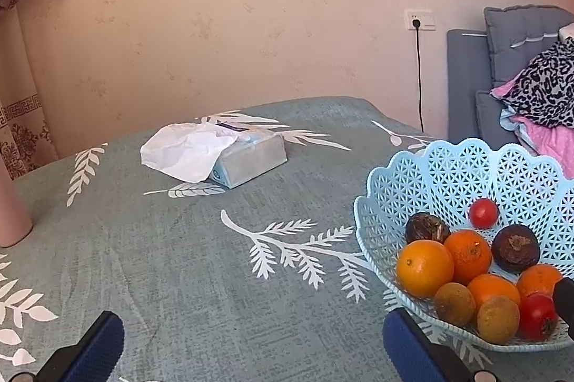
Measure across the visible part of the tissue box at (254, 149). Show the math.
Actual size ≈ 7.0 cm
Edge pixels: (241, 183), (263, 130)
Apparent size = √((263 − 241)² + (183 − 130)²) = 57 px
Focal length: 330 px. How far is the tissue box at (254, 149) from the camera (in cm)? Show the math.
Distance from the camera = focal length × actual size ÷ apparent size = 330 × 7.0 ÷ 57 = 40.5 cm
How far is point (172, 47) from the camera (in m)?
0.957
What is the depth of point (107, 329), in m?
0.095
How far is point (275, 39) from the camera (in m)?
1.019
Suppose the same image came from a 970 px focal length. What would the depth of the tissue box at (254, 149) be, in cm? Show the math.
Distance from the camera = focal length × actual size ÷ apparent size = 970 × 7.0 ÷ 57 = 119.1 cm
